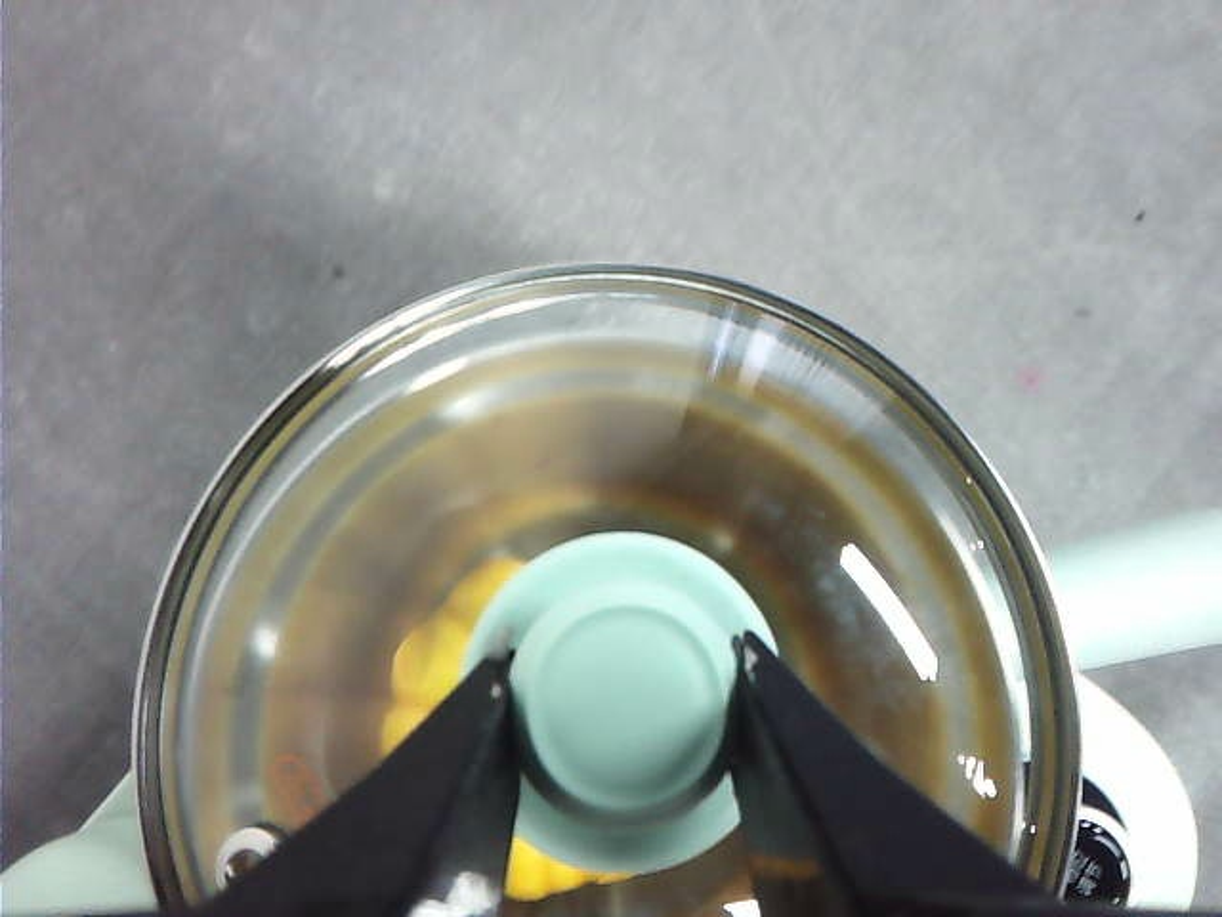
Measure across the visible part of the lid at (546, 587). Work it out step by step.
Actual size ~ 15.4 cm
Edges: (167, 581), (1047, 597)
Size in the image = sqrt((1047 - 167)**2 + (597 - 581)**2) = 880 px
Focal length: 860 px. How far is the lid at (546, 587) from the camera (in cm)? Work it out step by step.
Depth = focal length * actual size / size in the image = 860 * 15.4 / 880 = 15.1 cm
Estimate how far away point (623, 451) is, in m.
0.164
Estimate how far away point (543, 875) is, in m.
0.159
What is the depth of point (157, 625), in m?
0.148
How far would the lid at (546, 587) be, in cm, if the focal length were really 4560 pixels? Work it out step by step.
Depth = focal length * actual size / size in the image = 4560 * 15.4 / 880 = 79.8 cm
